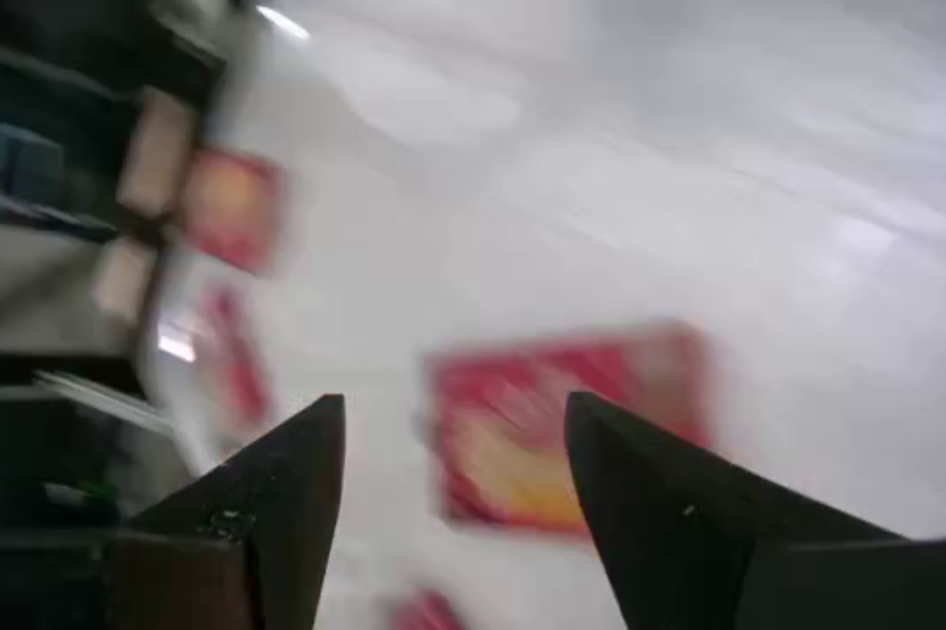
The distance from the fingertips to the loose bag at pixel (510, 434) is 8.7 in.
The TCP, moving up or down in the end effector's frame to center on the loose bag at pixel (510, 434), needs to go 4.6 in down.
